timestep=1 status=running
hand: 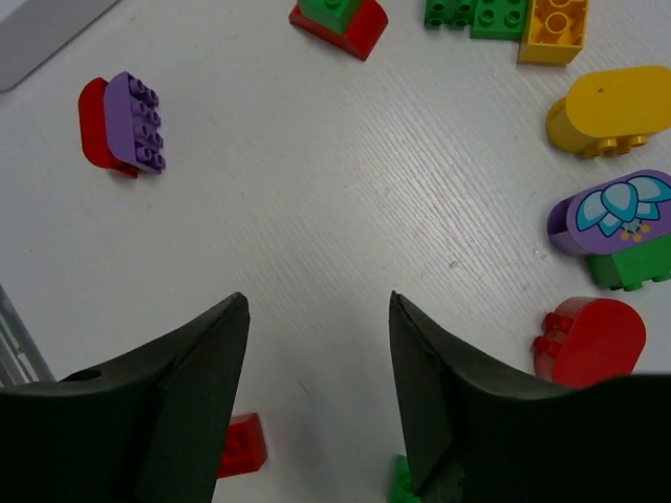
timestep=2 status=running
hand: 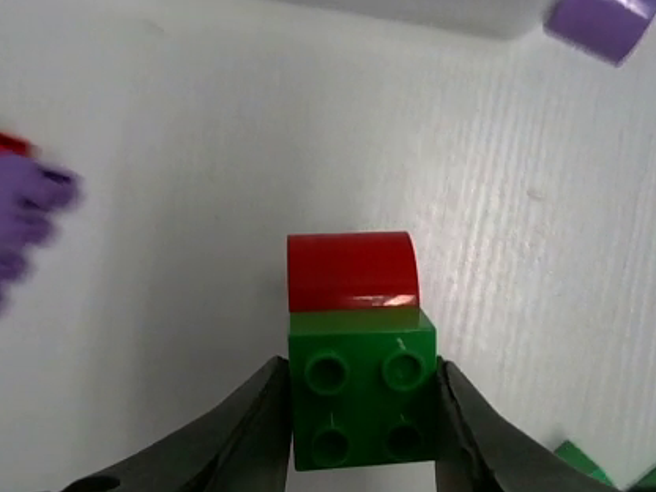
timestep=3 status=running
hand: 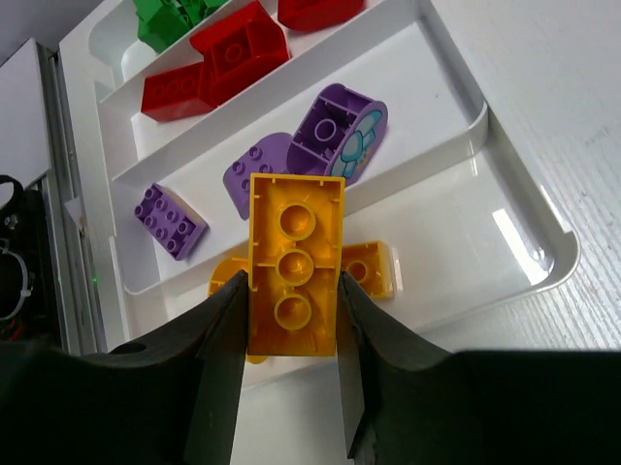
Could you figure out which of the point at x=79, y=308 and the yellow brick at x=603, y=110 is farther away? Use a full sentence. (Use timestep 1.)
Between the point at x=79, y=308 and the yellow brick at x=603, y=110, the more distant from the lens is the point at x=79, y=308.
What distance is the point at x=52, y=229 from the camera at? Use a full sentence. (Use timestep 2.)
The depth of the point at x=52, y=229 is 231 mm.
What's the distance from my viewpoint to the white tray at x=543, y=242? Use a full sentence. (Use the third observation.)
Looking through the camera, the white tray at x=543, y=242 is about 196 mm away.
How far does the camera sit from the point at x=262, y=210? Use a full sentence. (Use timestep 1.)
Along the camera's viewing axis, the point at x=262, y=210 is 287 mm out.
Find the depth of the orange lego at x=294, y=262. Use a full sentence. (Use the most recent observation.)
From the lens, the orange lego at x=294, y=262 is about 134 mm away.
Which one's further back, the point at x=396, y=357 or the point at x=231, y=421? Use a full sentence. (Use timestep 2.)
Looking at the point at x=396, y=357 and the point at x=231, y=421, the one further back is the point at x=396, y=357.
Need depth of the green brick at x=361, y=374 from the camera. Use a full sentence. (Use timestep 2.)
The camera is separated from the green brick at x=361, y=374 by 131 mm.
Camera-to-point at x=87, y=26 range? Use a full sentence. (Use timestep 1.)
The point at x=87, y=26 is at a depth of 313 mm.
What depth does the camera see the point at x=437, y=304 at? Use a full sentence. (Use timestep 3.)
From the look of it, the point at x=437, y=304 is 217 mm from the camera.
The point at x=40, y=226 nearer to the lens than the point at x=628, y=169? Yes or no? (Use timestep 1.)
No
